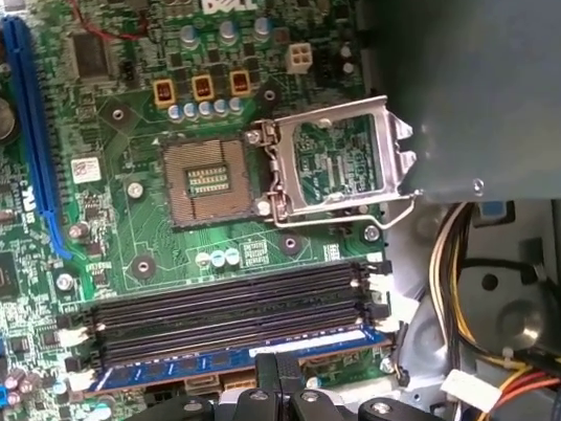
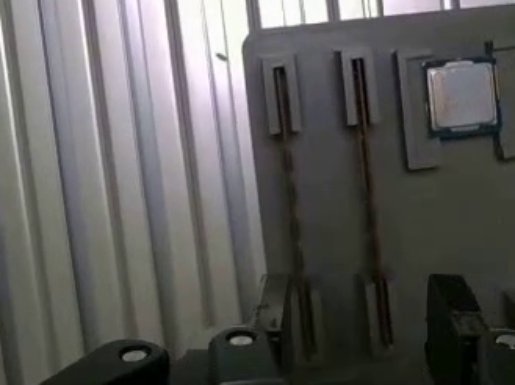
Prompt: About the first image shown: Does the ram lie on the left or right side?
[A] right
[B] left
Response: [B] left

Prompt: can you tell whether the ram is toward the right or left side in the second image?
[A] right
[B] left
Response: [A] right

